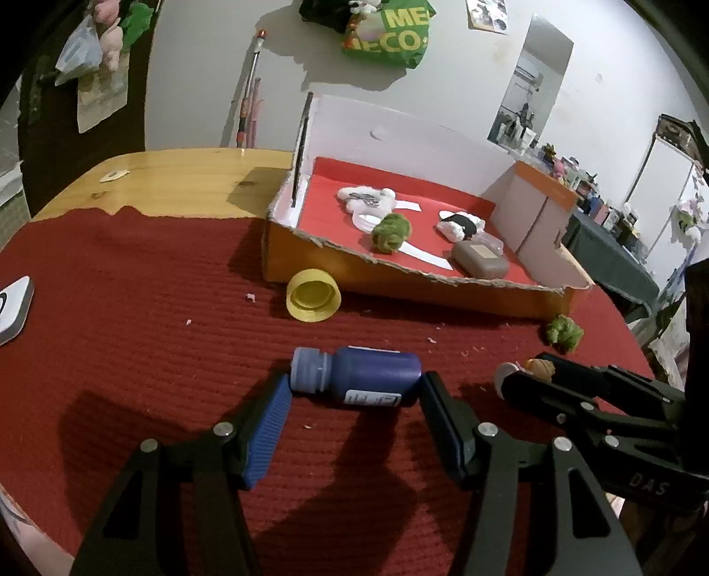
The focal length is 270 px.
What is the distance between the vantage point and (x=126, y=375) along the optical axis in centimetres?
10.2

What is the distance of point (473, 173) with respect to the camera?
1.004 feet

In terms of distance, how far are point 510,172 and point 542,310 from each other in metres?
0.225

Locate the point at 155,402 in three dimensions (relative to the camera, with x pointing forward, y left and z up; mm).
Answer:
(99, 97, -46)

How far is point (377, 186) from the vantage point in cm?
31.6

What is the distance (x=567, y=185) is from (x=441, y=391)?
4.815 feet

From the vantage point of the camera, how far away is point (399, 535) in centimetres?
8.5

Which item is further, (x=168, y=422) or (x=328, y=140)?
(x=328, y=140)

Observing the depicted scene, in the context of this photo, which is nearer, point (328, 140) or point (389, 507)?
point (389, 507)

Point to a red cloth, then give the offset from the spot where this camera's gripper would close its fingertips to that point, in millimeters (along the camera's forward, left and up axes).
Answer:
(133, 337), offset (-14, 127, 18)

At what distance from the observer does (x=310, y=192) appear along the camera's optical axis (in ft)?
0.890

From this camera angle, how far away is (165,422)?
9.5cm

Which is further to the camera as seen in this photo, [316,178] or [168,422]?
[316,178]

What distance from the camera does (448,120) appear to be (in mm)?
996

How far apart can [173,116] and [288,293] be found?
1481 mm

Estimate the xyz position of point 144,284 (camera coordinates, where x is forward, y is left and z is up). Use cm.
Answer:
(14.2, 14.3, 1.6)

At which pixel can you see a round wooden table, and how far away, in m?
(186,186), 0.252 m

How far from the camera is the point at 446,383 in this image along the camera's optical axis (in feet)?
0.484

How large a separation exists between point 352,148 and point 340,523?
34.2 centimetres
